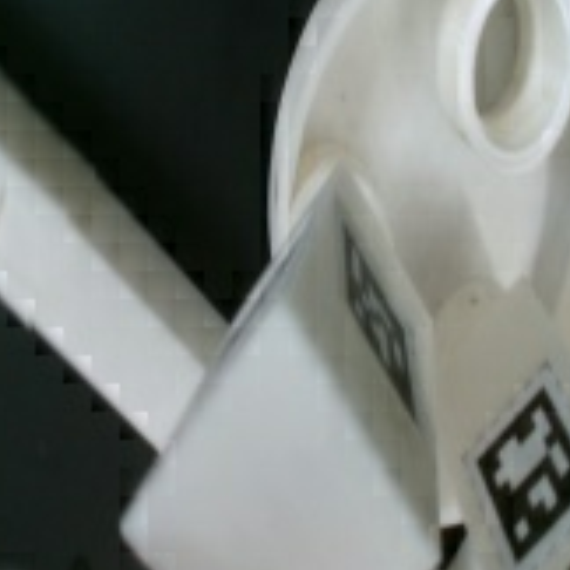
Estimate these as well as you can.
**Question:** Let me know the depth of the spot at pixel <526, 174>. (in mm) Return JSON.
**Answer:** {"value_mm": 181}

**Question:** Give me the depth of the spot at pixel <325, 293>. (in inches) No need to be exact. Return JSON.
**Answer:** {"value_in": 3}

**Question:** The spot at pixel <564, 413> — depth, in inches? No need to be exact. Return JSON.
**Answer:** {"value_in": 5}

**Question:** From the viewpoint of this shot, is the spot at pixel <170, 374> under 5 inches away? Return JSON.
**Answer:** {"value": false}

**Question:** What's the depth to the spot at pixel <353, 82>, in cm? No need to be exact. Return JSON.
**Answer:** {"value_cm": 17}

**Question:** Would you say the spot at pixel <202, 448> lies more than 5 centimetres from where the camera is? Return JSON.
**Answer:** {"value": true}

